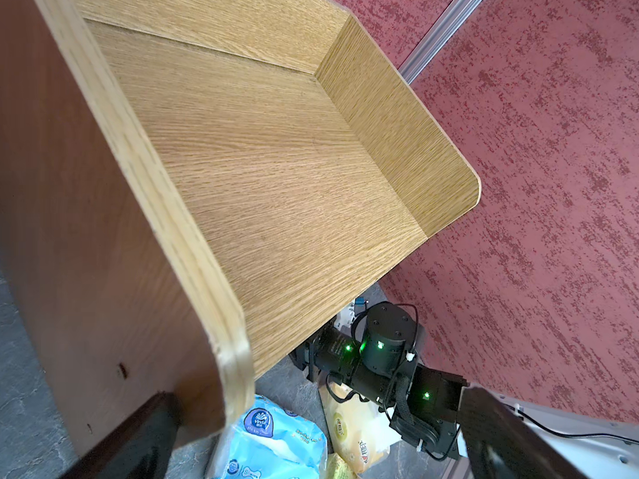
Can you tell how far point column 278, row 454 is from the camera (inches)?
15.8 in
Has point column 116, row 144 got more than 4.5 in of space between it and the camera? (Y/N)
N
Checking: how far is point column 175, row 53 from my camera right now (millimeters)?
243 mm
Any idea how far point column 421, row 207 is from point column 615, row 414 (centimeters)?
61.1 cm
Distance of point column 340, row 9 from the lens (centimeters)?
31.5 cm
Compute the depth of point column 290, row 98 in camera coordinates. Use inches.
12.3 in
